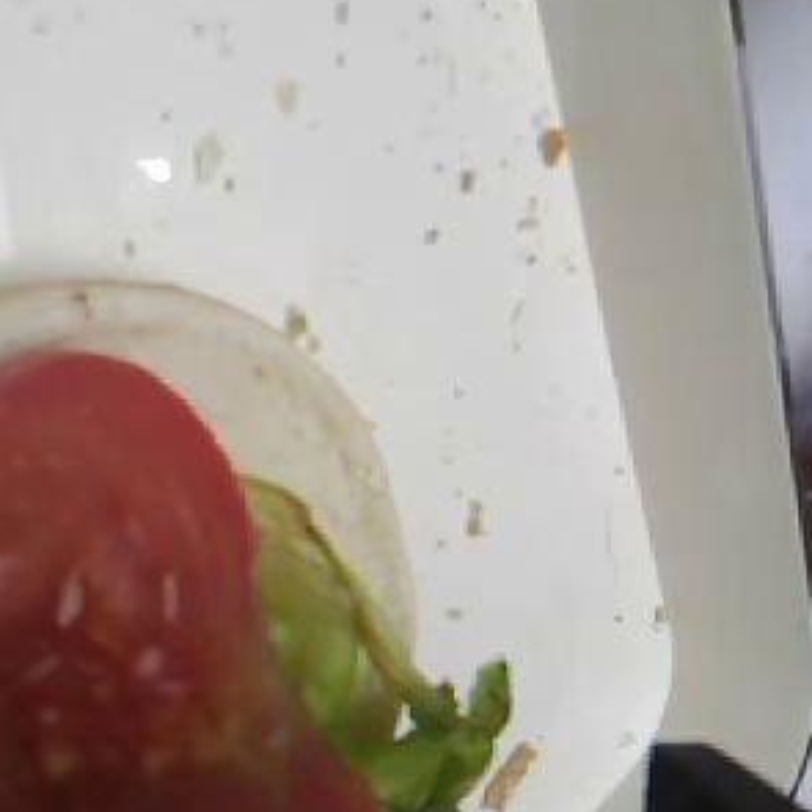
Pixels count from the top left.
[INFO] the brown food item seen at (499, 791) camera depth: 22.6 centimetres
